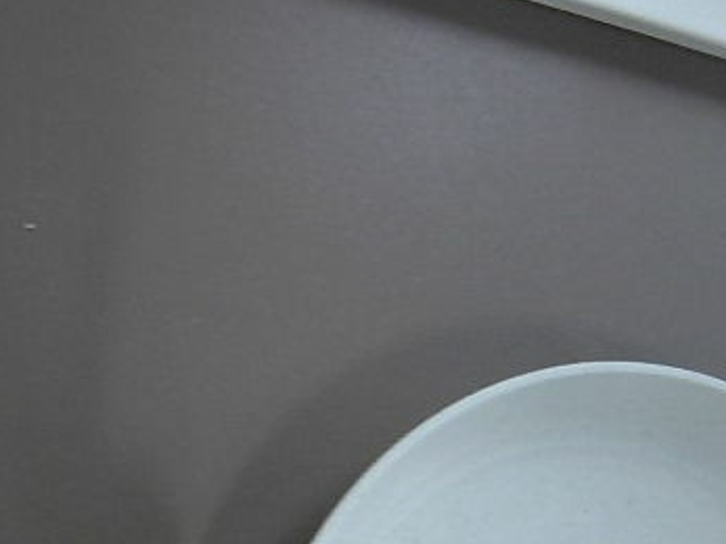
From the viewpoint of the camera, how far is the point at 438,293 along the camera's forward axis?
276 millimetres

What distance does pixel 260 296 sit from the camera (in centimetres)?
25.9

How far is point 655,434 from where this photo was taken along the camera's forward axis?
0.268 m

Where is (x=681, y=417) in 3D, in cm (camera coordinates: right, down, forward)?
(8.4, 3.9, 26.7)

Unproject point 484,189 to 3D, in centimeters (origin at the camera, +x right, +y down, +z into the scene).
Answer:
(3.5, -2.4, 28.9)

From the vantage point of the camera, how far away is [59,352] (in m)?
0.238

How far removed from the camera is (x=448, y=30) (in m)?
0.300

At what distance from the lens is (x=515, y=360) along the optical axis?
278 millimetres

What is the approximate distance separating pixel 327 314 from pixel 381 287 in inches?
0.71

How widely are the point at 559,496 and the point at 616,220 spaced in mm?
87

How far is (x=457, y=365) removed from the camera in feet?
0.891

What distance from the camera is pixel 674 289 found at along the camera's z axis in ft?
0.988

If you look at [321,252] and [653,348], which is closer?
[321,252]

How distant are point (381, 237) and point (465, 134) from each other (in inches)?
1.67

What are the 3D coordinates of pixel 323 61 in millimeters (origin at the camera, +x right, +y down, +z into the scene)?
(-12, -60, 284)

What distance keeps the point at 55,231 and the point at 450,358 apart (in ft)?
0.367

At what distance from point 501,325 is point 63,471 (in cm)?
12.7

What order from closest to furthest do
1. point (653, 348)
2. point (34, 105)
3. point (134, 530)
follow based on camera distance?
1. point (134, 530)
2. point (34, 105)
3. point (653, 348)

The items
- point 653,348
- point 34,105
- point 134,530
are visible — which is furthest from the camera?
point 653,348

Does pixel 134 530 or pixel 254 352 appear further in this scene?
pixel 254 352

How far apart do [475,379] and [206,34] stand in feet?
0.399

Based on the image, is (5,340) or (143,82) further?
(143,82)

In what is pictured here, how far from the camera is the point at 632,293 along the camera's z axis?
11.66 inches
